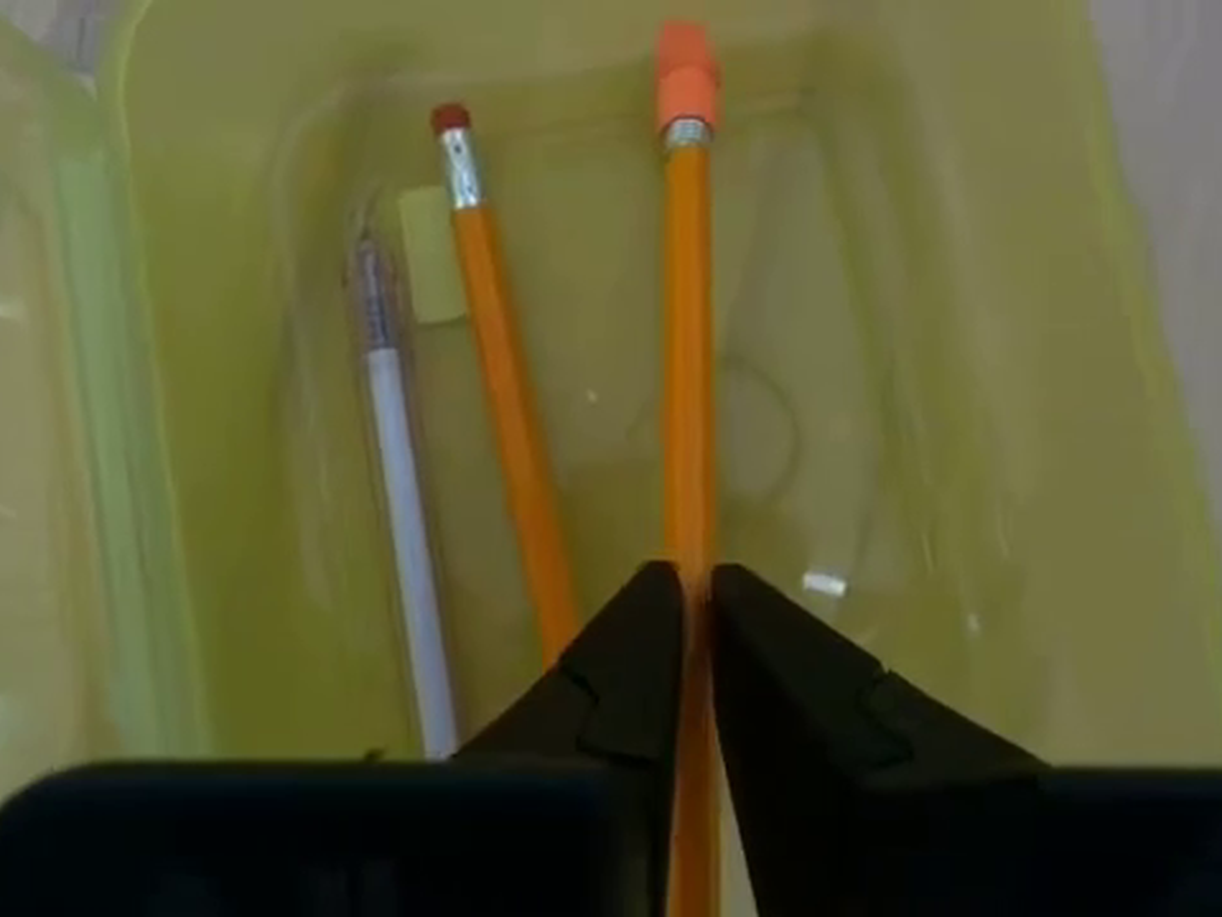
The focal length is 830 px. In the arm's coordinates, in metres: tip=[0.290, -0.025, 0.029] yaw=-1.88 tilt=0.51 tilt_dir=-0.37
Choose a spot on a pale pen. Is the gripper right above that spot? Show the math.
Pale pen: at (400, 510)
Where the gripper would land: (681, 609)
Gap right in the picture ≈ -0.047 m
Gap up in the picture ≈ 0.016 m
Picture right, in the arm's axes = (cos(yaw), sin(yaw)) = (cos(-1.88), sin(-1.88)) = (-0.304, -0.953)
Picture up, in the arm's axes = (-sin(yaw), cos(yaw)) = (0.953, -0.304)
Move = gap right * picture right + gap up * picture up = -0.047 * (-0.304, -0.953) + 0.016 * (0.953, -0.304) = (0.030, 0.040) m
Goal = tip + move = (0.290, -0.025) + (0.030, 0.040) = (0.320, 0.015) m
Length of the move = sqrt(0.030^2 + 0.040^2) = 0.050 m
Lined up (within 0.02 m)? 0.050 >= 0.02, so no
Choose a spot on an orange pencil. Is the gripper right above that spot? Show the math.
Orange pencil: at (502, 383)
Where the gripper would land: (681, 609)
Gap right in the picture ≈ -0.031 m
Gap up in the picture ≈ 0.037 m
Picture right, in the arm's axes = (cos(yaw), sin(yaw)) = (cos(-1.88), sin(-1.88)) = (-0.304, -0.953)
Picture up, in the arm's axes = (-sin(yaw), cos(yaw)) = (0.953, -0.304)
Move = gap right * picture right + gap up * picture up = -0.031 * (-0.304, -0.953) + 0.037 * (0.953, -0.304) = (0.045, 0.018) m
Goal = tip + move = (0.290, -0.025) + (0.045, 0.018) = (0.335, -0.007) m
Length of the move = sqrt(0.045^2 + 0.018^2) = 0.048 m
Lined up (within 0.02 m)? 0.048 >= 0.02, so no
